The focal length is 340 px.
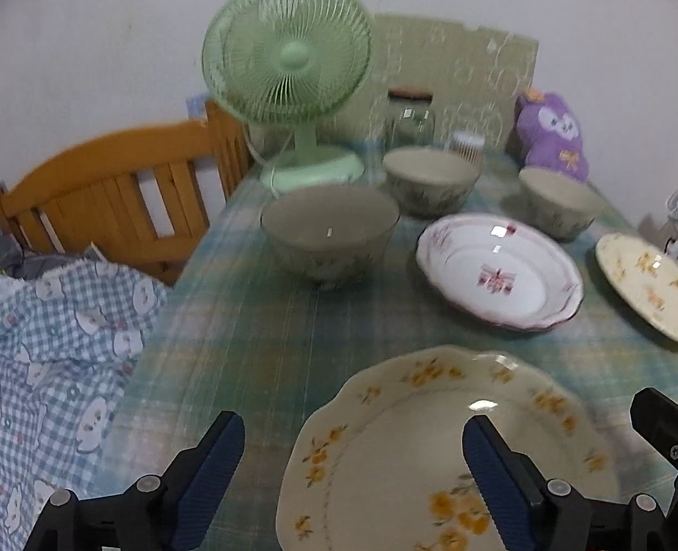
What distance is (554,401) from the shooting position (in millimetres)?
186

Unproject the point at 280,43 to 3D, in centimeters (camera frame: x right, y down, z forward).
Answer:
(-6.9, -27.1, 32.0)

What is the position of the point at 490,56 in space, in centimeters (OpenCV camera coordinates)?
(27.0, -42.3, 48.9)

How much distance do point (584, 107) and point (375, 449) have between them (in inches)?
29.54

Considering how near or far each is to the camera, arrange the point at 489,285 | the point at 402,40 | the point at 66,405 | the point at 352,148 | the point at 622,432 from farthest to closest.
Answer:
the point at 352,148 > the point at 402,40 > the point at 66,405 > the point at 489,285 > the point at 622,432

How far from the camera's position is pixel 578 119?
526mm

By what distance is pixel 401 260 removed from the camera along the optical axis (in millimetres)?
357

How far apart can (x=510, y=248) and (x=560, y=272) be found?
0.220 feet

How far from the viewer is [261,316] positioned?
0.304 meters

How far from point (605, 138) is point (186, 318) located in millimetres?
850

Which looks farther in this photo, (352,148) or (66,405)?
(352,148)

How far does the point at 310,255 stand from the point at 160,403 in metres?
0.172

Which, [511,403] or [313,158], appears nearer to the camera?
[511,403]

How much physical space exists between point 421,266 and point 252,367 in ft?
0.557

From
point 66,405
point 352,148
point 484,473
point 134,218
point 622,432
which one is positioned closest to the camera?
point 484,473

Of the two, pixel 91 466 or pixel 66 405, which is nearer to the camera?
pixel 91 466

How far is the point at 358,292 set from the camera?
321 mm

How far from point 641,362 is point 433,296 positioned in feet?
0.780

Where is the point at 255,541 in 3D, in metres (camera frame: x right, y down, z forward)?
(-0.054, 0.160, 0.155)

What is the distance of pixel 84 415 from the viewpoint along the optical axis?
1.286ft

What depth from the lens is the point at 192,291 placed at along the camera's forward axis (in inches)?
13.25

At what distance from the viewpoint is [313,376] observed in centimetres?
25.1

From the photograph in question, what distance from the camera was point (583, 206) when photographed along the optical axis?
37.5cm
